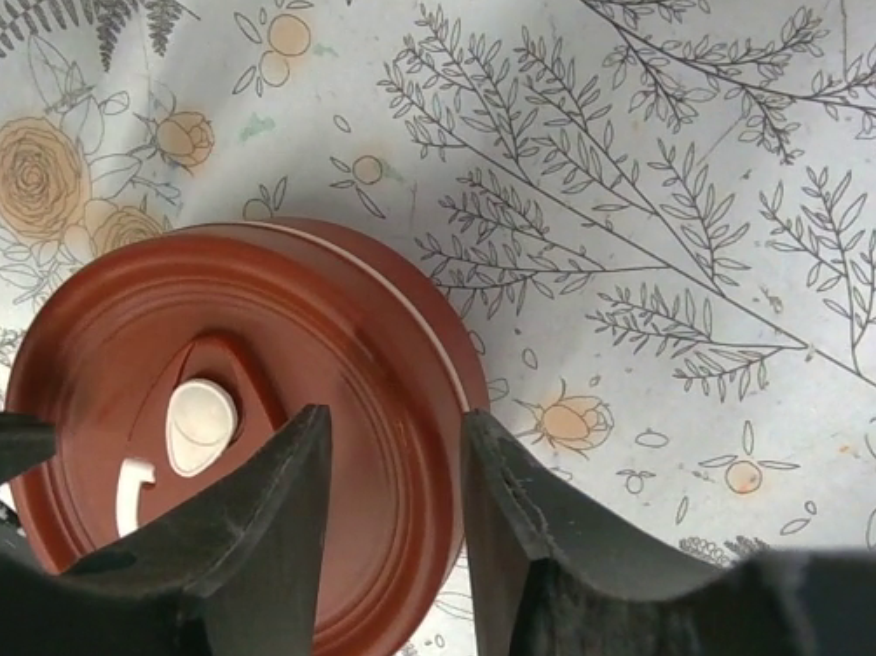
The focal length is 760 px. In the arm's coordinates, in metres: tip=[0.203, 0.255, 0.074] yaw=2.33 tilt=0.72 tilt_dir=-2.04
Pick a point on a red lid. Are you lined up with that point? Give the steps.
Red lid: pixel (280, 311)
Where the gripper would land if lowered straight down: (403, 411)
Gap right in the image ≈ -0.027 m
Gap up in the image ≈ 0.020 m
Image right, in the arm's axes = (cos(yaw), sin(yaw)) = (cos(2.33), sin(2.33)) = (-0.688, 0.725)
Image up, in the arm's axes = (-sin(yaw), cos(yaw)) = (-0.725, -0.688)
Move = gap right × image right + gap up × image up = -0.027 × (-0.688, 0.725) + 0.020 × (-0.725, -0.688) = (0.004, -0.033) m
New position = tip + move = (0.203, 0.255) + (0.004, -0.033) = (0.207, 0.222) m
Distance to move = √(0.004² + (-0.033)²) = 0.033 m
Lined up (within 0.02 m)? 0.033 ≥ 0.02, so no
